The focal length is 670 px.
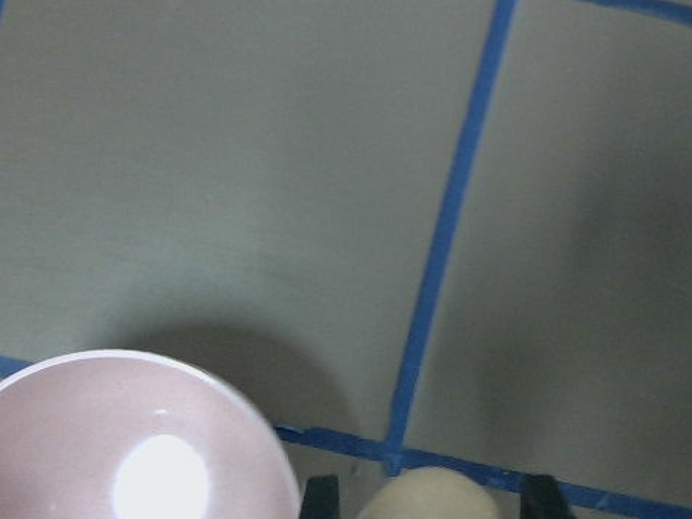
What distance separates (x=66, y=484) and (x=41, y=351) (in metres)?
0.066

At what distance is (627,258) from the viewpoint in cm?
33.2

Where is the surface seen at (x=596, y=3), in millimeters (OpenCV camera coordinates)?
(127, -129, 336)

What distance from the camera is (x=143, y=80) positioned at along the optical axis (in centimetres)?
34.2

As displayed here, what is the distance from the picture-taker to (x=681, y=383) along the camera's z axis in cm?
32.7

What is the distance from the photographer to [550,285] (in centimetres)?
33.3

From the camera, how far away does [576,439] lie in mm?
329

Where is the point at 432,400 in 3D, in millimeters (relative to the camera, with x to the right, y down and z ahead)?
(43, 70, 333)

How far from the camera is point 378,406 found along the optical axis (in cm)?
33.3

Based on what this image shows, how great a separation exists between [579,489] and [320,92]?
0.236 m

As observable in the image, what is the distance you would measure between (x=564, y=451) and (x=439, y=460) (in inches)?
2.47

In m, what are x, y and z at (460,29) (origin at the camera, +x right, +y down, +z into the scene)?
(0.057, -0.116, 0.338)

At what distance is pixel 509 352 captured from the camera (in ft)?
1.090

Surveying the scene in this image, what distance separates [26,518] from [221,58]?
242 millimetres

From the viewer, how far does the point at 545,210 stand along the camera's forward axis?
0.334 m

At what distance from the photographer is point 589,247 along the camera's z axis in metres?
0.333

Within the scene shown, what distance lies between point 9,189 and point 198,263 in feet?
0.329

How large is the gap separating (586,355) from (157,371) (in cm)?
20.5
